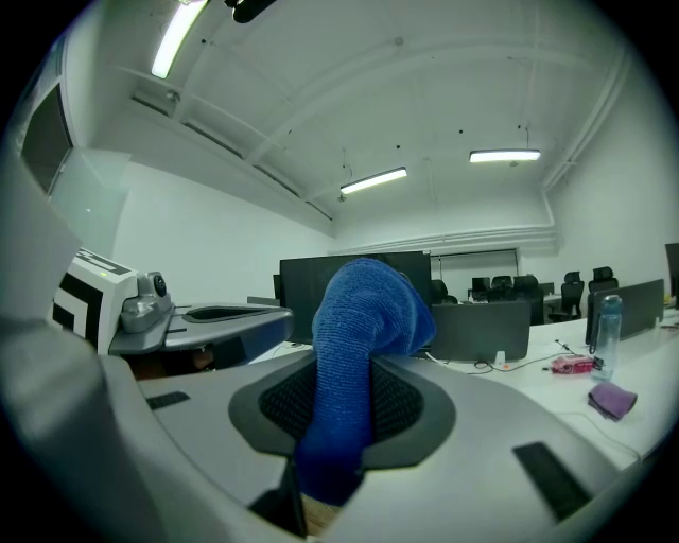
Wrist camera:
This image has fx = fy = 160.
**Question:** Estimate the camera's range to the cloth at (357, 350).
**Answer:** 8 cm

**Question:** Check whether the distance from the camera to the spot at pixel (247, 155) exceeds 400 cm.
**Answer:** No

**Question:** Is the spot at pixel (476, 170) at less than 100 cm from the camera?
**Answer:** No

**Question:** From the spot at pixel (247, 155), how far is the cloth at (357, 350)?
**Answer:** 352 cm

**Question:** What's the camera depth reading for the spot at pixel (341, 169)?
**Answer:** 291 cm

